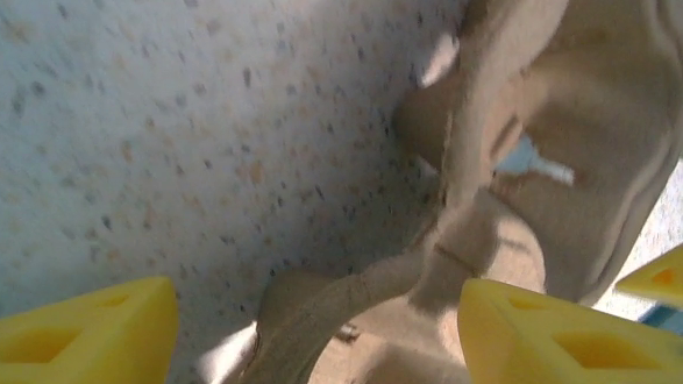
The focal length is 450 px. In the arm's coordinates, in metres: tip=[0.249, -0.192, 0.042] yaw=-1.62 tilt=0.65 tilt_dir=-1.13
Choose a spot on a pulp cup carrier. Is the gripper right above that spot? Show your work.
Pulp cup carrier: at (567, 123)
Spot straight below the gripper: (250, 245)
Gap right in the picture ≈ 0.119 m
Gap up in the picture ≈ 0.024 m
Picture right, in the arm's axes = (cos(yaw), sin(yaw)) = (cos(-1.62), sin(-1.62)) = (-0.049, -0.999)
Picture up, in the arm's axes = (-sin(yaw), cos(yaw)) = (0.999, -0.049)
Move = gap right × picture right + gap up × picture up = 0.119 × (-0.049, -0.999) + 0.024 × (0.999, -0.049) = (0.018, -0.120) m
Target = tip + move = (0.249, -0.192) + (0.018, -0.120) = (0.267, -0.312) m
Distance to move = √(0.018² + (-0.120)²) = 0.121 m
Lined up (within 0.02 m)? 0.121 ≥ 0.02, so no
